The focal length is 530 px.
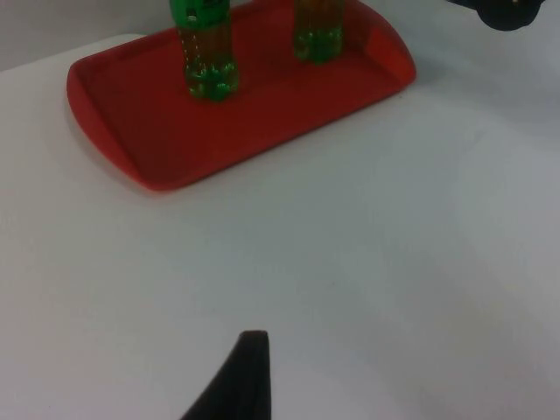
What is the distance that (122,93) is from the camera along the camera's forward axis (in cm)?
62.4

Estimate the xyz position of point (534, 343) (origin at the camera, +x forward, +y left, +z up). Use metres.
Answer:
(0.421, -0.195, -0.096)

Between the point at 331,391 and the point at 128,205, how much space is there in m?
0.262

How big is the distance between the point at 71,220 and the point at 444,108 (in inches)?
16.20

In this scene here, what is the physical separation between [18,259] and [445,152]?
1.390ft

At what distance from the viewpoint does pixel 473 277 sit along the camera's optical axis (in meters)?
0.461

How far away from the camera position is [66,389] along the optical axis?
1.315 ft

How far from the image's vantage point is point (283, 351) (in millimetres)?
418

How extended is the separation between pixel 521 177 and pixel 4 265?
0.490m

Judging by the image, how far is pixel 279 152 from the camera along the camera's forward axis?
0.564 meters

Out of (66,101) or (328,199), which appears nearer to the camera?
(328,199)

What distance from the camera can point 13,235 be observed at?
1.628 ft

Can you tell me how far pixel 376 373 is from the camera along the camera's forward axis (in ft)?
1.334

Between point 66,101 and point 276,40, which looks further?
point 276,40

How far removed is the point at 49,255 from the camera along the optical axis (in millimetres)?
481

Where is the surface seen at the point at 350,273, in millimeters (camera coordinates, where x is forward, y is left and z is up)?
(464, -58, -47)

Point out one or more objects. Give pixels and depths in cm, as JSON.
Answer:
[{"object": "tray", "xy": [227, 122], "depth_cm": 58.8}]
